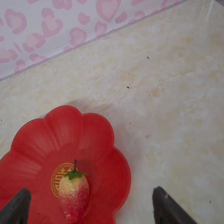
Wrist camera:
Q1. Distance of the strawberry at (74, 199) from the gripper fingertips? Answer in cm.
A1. The Euclidean distance from the gripper fingertips to the strawberry at (74, 199) is 16.5 cm.

